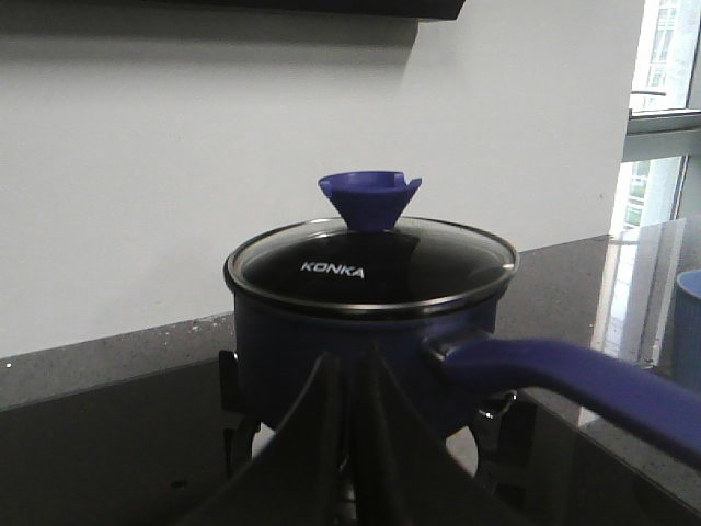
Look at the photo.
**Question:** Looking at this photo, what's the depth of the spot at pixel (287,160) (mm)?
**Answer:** 540 millimeters

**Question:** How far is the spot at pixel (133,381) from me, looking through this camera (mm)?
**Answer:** 449 millimeters

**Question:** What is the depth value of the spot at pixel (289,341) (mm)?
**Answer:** 270 millimeters

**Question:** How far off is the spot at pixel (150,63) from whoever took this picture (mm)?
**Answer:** 457 millimeters

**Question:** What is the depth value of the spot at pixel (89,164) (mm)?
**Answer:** 459 millimeters

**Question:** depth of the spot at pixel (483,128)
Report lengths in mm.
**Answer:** 649 millimeters

